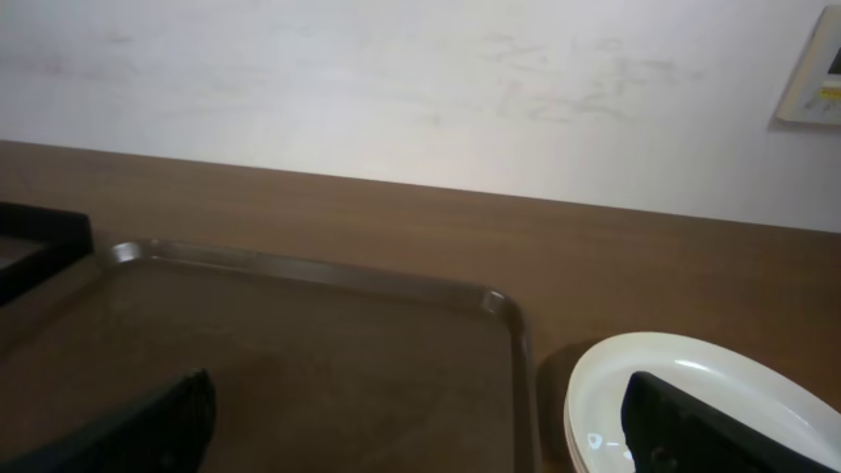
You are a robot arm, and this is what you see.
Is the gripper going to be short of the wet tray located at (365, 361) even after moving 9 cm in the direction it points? Yes.
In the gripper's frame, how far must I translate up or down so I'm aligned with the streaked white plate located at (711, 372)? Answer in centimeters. Go 15 cm down.
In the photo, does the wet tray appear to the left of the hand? Yes.
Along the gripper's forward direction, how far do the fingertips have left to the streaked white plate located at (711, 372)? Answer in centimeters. It's 17 cm.
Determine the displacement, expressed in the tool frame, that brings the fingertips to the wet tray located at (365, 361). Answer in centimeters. Shift 4 cm to the left, 15 cm down and 18 cm forward.
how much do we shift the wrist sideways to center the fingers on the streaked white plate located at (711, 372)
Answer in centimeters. Estimate: 22 cm to the right.
